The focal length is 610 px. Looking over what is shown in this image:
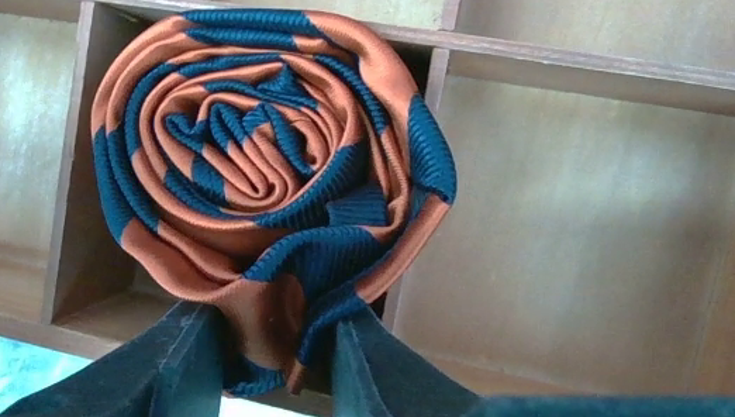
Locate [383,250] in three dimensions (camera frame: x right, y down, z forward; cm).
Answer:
(0.3, 0.8, 11.9)

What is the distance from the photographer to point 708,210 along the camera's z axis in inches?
6.83

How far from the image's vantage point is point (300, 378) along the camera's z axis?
4.95 inches

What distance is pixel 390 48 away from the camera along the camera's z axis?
4.85 inches

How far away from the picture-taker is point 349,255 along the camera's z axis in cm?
11.8

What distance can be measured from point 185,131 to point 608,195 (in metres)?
0.12

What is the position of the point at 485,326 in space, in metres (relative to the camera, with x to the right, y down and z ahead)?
(0.033, 0.034, 0.181)

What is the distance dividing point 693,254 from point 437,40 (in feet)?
0.32

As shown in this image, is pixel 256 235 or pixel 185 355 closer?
pixel 185 355

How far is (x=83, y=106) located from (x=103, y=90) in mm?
17

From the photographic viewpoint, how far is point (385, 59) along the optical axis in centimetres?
12.1

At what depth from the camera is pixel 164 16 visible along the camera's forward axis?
144mm

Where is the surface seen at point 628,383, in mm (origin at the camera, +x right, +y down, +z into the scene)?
(72, 49, 178)

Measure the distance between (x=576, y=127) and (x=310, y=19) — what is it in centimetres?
8.6

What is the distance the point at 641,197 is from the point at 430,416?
0.13 m

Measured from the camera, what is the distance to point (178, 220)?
0.12m

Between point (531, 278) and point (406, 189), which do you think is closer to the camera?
point (406, 189)

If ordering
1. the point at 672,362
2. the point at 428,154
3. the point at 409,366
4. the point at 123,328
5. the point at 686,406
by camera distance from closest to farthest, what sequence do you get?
the point at 686,406 < the point at 409,366 < the point at 428,154 < the point at 123,328 < the point at 672,362

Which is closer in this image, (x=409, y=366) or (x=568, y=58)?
(x=409, y=366)

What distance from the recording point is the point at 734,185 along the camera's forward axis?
17.2cm

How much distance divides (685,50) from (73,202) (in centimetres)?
16.4

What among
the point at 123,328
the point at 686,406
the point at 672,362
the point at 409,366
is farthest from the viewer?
the point at 672,362

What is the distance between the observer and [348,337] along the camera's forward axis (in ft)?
0.34
